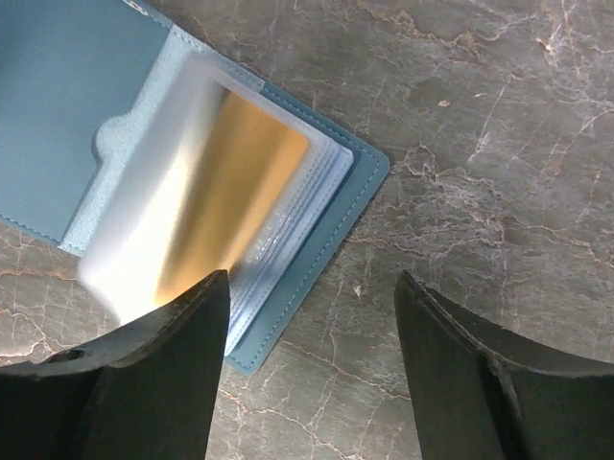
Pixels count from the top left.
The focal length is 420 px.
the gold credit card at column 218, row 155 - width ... 0.06 m
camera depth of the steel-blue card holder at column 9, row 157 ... 0.17 m
